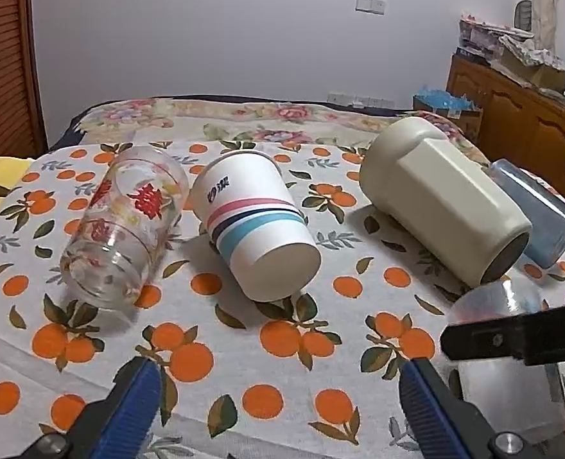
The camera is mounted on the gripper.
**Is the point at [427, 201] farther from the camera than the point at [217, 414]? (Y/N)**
Y

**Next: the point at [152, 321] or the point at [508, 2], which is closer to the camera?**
point at [152, 321]

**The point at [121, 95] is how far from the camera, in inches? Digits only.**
79

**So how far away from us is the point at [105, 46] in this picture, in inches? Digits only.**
72

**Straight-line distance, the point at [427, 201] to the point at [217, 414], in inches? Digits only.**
8

